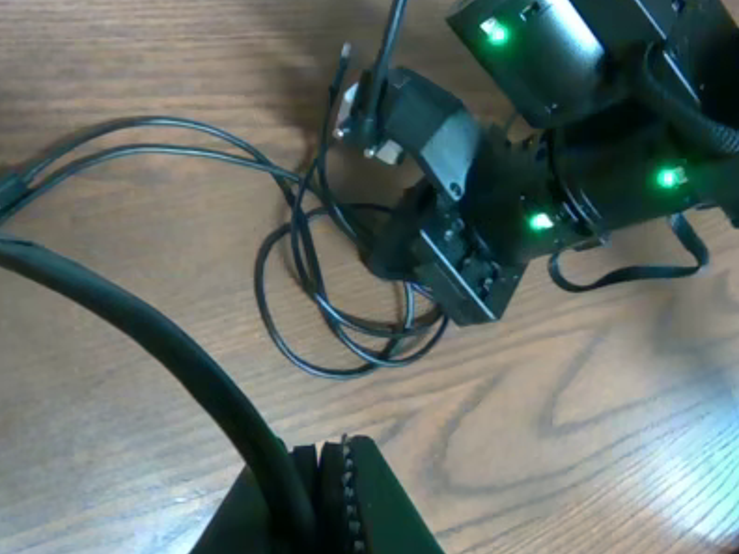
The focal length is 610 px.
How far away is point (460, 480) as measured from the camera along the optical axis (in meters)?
0.40

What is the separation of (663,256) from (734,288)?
0.09m

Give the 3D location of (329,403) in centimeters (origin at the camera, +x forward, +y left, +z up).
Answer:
(36.6, 2.5, -7.6)

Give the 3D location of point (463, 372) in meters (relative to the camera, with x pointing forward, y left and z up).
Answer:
(0.416, -0.062, -0.063)

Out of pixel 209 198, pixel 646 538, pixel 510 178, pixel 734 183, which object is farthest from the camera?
pixel 646 538

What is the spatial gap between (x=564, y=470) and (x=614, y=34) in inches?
12.42

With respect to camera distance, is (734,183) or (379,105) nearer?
(734,183)

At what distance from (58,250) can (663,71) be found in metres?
0.29

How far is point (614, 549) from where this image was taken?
43.9 cm

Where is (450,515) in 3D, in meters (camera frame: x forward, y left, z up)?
(0.386, -0.049, -0.148)

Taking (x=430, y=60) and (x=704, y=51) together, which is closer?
(x=704, y=51)

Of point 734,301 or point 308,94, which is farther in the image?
point 734,301

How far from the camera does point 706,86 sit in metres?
0.21

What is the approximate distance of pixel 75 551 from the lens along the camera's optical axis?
0.29 meters

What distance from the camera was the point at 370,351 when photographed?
1.272ft

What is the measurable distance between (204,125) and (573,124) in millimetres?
220

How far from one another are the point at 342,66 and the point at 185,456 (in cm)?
27.5

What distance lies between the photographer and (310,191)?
0.40 meters

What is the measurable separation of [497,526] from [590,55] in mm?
300

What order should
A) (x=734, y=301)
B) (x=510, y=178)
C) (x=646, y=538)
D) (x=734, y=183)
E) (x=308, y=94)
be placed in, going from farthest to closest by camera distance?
1. (x=734, y=301)
2. (x=646, y=538)
3. (x=308, y=94)
4. (x=510, y=178)
5. (x=734, y=183)

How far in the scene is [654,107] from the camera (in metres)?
0.22

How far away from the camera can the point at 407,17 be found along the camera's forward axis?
0.47 meters

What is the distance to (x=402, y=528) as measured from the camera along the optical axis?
0.218 ft
